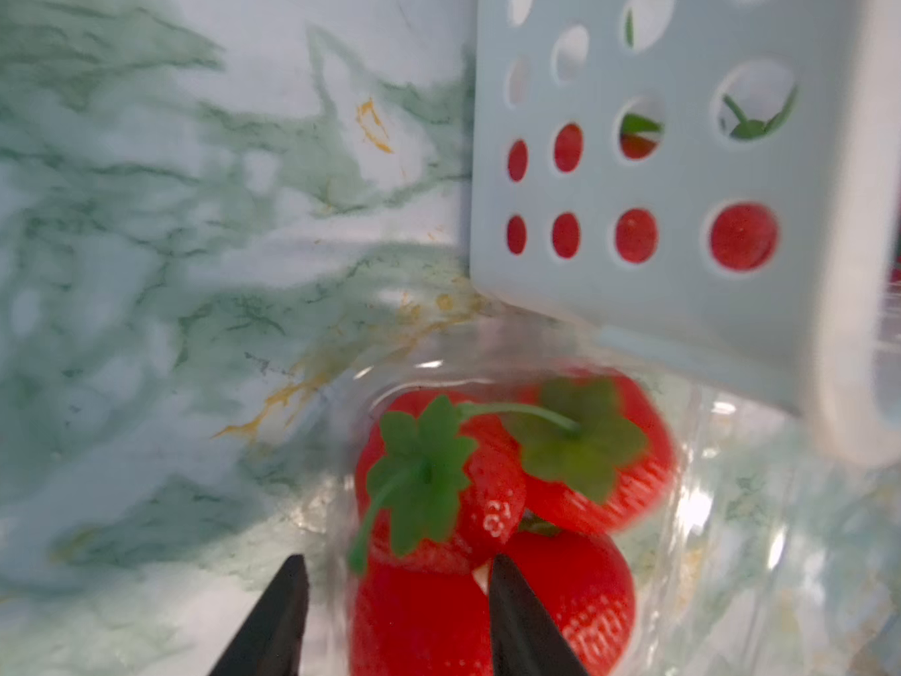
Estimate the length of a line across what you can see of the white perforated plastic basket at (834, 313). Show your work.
True size ≈ 7.7 cm
Opposite edges: (472, 209), (900, 209)
Size in pixels = 900 − 472 = 428 px
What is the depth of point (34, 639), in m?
0.094
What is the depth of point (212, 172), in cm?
9.3
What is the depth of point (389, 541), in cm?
9.9
